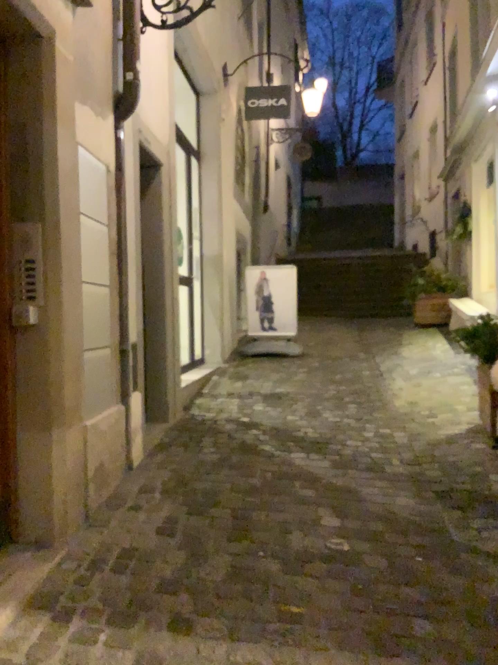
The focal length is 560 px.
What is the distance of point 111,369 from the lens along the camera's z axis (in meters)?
2.96

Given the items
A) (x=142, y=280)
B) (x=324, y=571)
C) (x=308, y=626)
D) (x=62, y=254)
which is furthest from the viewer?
(x=142, y=280)

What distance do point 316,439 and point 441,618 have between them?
6.18 feet

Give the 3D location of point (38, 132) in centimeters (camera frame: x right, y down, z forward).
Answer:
(-86, -80, 230)

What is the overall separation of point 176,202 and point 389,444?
261 cm

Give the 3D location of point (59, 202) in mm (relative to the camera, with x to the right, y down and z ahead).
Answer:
(-794, -516, 2348)

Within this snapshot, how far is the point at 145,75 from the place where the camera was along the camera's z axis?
135 inches

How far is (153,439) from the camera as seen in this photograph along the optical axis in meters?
3.71

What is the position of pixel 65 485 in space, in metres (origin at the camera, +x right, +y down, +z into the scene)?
(-0.78, 0.68, 2.37)

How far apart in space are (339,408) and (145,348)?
1674 millimetres

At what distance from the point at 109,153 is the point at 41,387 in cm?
134

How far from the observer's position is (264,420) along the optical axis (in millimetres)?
4191

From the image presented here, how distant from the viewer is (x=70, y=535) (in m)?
2.38

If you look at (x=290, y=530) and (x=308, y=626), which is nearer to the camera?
(x=308, y=626)

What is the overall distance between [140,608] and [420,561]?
114cm

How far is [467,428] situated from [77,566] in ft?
9.17

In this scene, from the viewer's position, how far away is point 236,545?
2.36 m

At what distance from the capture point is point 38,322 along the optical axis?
2.31 metres

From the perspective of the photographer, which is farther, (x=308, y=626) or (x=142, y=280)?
(x=142, y=280)

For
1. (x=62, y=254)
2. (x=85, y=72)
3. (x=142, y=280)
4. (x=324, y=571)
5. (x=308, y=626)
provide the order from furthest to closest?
1. (x=142, y=280)
2. (x=85, y=72)
3. (x=62, y=254)
4. (x=324, y=571)
5. (x=308, y=626)

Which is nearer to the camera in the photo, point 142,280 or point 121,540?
point 121,540

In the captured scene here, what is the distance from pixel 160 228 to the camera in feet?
13.9

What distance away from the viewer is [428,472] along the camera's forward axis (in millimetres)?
3184
